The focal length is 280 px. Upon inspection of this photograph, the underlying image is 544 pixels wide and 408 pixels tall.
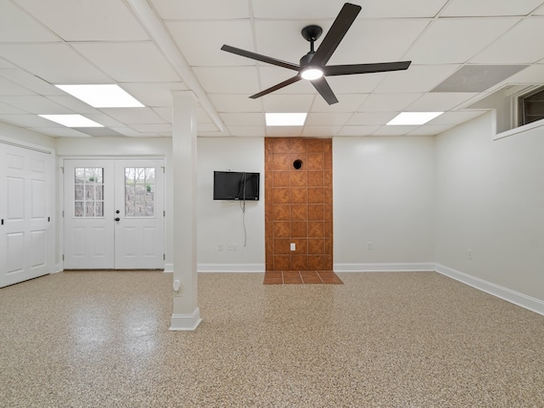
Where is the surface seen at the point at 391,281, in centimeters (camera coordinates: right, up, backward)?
(190, -123, -450)

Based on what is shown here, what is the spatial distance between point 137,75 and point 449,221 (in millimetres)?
5007

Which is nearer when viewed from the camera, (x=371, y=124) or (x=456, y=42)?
(x=456, y=42)

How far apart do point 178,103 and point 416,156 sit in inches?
169

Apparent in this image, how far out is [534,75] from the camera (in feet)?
9.28

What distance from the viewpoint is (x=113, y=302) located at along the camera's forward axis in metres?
3.56

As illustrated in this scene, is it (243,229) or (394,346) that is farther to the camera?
(243,229)

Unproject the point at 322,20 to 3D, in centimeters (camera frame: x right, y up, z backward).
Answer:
(36, 129, -200)

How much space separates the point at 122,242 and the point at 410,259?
5300 millimetres

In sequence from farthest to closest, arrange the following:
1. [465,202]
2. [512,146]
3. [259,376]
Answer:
[465,202] > [512,146] > [259,376]

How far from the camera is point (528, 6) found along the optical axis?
1853 mm

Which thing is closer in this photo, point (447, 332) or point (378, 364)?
point (378, 364)

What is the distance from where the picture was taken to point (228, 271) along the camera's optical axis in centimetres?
516

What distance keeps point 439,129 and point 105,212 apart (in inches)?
239

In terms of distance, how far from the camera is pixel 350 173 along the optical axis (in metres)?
5.25

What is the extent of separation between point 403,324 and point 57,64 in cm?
402

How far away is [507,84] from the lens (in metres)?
3.04

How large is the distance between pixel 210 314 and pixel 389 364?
186 centimetres

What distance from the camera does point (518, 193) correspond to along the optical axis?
341 cm

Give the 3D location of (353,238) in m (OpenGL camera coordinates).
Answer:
(1.50, -0.64, -5.23)

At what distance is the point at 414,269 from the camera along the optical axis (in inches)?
203

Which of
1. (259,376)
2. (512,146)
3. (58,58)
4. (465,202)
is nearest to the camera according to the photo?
(259,376)

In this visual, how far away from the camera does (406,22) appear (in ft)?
6.61
